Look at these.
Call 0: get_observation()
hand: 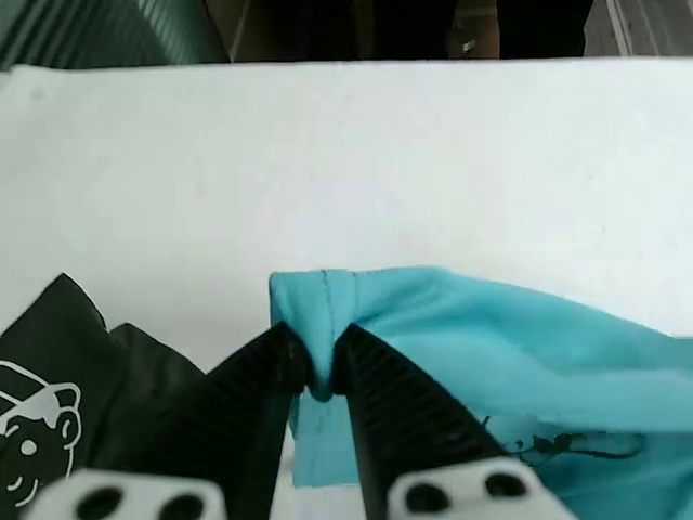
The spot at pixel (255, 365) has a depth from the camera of 10.9 cm.
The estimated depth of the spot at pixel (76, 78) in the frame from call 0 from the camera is 51.7 cm.
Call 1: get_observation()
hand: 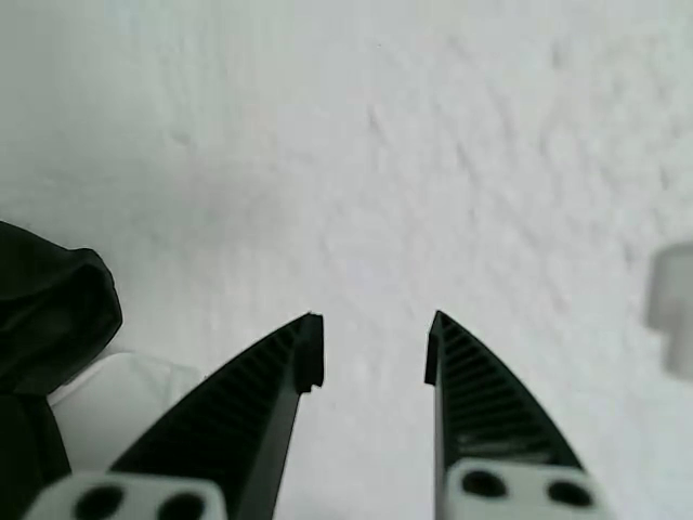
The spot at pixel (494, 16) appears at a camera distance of 18.4 cm.
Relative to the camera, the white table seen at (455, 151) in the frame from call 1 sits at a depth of 19.3 cm.
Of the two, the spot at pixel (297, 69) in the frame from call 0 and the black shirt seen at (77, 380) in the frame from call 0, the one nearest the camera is the black shirt seen at (77, 380) in the frame from call 0.
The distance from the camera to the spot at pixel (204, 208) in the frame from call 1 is 20.5 cm.
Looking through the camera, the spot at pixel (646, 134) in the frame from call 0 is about 45.0 cm away.
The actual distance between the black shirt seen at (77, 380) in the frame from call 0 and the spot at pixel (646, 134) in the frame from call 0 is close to 51.1 cm.
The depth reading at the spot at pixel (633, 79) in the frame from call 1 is 18.3 cm.
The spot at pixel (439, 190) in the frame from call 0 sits 43.6 cm from the camera.
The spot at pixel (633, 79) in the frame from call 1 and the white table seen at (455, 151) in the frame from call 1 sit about 6.9 cm from each other.
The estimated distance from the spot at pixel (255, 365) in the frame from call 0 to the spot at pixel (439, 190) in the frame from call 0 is 35.5 cm.
